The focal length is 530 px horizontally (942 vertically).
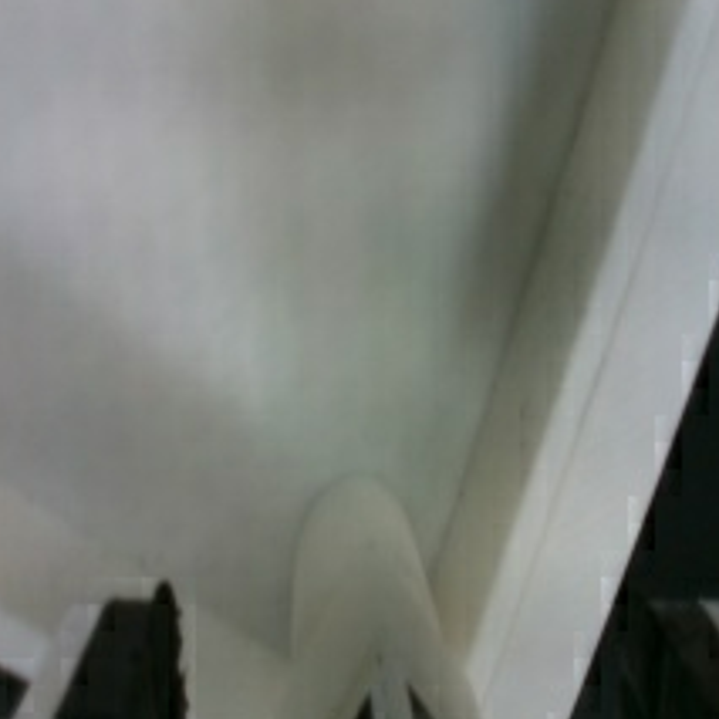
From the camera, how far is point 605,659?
0.528 feet

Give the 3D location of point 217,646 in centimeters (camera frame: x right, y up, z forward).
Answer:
(-3.6, -4.1, 13.7)

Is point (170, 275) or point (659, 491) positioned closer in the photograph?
point (170, 275)

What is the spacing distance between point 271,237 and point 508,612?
7.4cm

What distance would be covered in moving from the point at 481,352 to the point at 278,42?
0.066 meters

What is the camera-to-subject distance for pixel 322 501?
13.9cm

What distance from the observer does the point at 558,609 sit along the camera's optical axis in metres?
0.123

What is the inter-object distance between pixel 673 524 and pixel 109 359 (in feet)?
0.514

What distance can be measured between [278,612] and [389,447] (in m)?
0.039

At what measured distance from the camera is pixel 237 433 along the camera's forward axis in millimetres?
135

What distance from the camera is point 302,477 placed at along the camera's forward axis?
139 mm

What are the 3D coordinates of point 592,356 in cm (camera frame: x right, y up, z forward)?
(5.0, 0.0, 11.4)

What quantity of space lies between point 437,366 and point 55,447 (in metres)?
0.094

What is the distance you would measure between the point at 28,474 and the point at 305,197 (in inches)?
3.01

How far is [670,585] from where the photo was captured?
16.0 centimetres

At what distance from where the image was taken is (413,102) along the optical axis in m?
0.127

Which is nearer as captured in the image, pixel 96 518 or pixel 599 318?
pixel 599 318

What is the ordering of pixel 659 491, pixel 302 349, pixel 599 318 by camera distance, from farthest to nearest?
pixel 659 491, pixel 302 349, pixel 599 318

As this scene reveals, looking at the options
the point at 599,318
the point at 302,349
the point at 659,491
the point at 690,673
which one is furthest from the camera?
the point at 659,491

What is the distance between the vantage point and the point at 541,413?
11.8 cm

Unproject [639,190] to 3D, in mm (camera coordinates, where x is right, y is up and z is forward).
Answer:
(58, 20, 110)

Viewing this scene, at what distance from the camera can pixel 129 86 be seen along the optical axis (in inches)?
4.68
